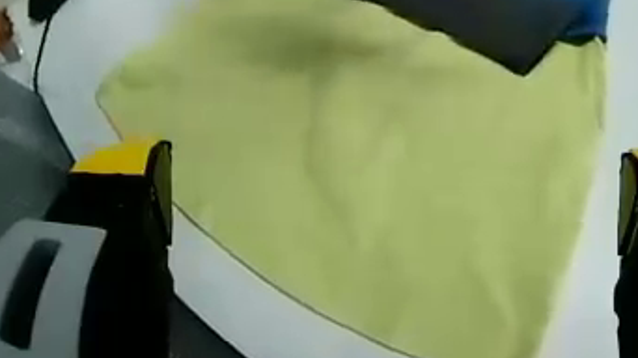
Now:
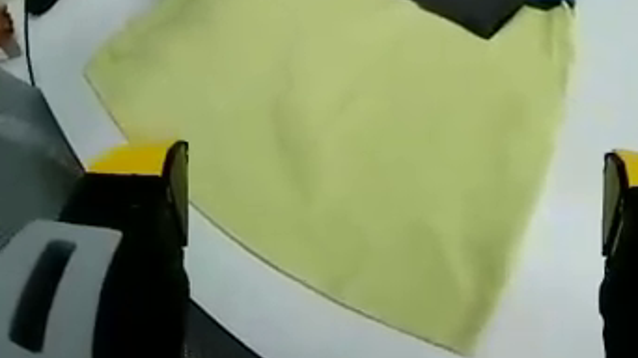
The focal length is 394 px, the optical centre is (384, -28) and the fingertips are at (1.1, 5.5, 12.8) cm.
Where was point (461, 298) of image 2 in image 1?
[507, 335]
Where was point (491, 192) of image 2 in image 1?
[533, 230]
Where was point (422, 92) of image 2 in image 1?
[456, 126]
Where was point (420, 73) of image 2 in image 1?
[454, 107]
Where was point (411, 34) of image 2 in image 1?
[445, 69]
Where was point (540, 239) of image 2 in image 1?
[578, 273]
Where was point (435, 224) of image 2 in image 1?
[479, 263]
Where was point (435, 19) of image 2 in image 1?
[469, 55]
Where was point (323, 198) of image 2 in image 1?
[363, 238]
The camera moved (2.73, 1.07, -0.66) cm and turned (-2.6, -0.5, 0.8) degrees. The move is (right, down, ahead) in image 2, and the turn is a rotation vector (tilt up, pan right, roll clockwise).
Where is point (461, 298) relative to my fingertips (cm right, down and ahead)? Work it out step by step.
Same point in image 1: (507, 335)
Lens distortion: too large to triangulate
Depth by eye ≈ 13.9 cm
Right of the camera ≈ 3.7 cm
Down from the camera ≈ 15.8 cm
Offset = (right, down, depth) - fingertips = (3.7, 15.8, 13.9) - (1.1, 5.5, 12.8) = (2.6, 10.3, 1.1) cm
Between the fingers? no
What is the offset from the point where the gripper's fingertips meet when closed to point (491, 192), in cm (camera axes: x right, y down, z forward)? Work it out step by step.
Same point in image 1: (533, 230)
Lens distortion: too large to triangulate
Depth by eye ≈ 18.3 cm
Right of the camera ≈ 5.8 cm
Down from the camera ≈ 11.9 cm
Offset = (right, down, depth) - fingertips = (5.8, 11.9, 18.3) - (1.1, 5.5, 12.8) = (4.7, 6.4, 5.5) cm
Between the fingers? no
